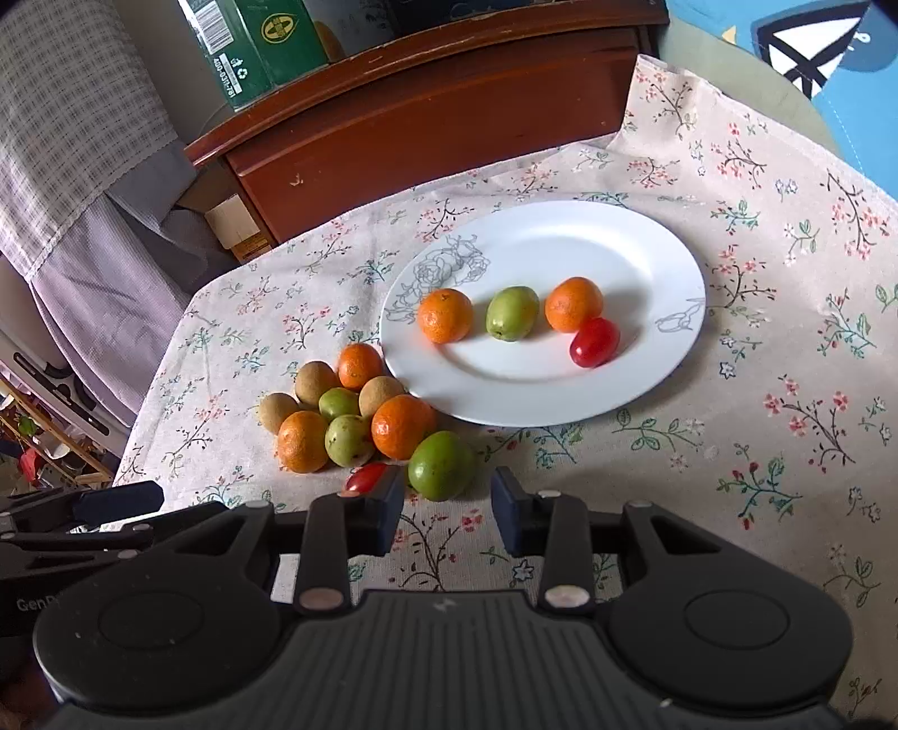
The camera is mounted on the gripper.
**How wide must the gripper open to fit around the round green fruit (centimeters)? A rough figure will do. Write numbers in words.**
three centimetres

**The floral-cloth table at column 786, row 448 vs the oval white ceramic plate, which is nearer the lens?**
the floral-cloth table

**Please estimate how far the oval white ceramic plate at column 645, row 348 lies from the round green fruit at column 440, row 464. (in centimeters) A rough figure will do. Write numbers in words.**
twelve centimetres

